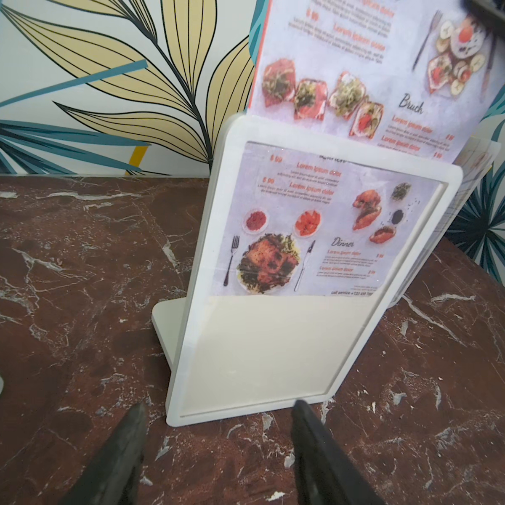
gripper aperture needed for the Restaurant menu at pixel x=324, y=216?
Approximately 86 mm
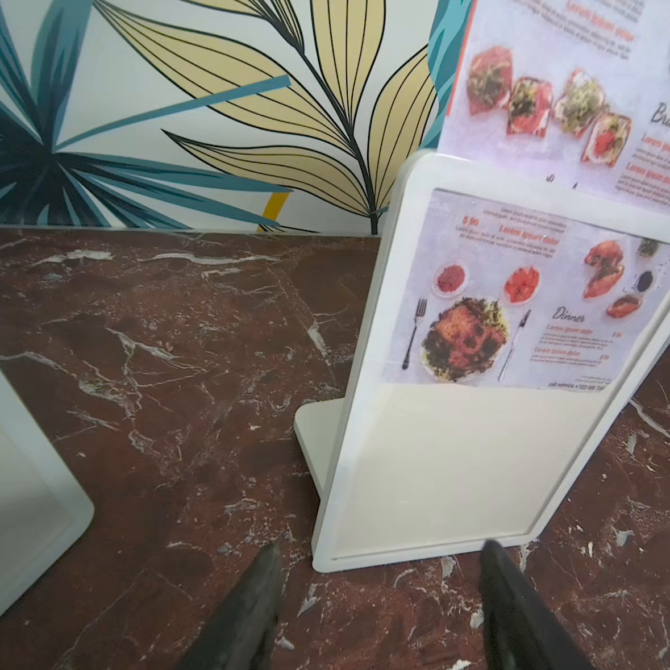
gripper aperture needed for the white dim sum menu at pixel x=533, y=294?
Approximately 79 mm
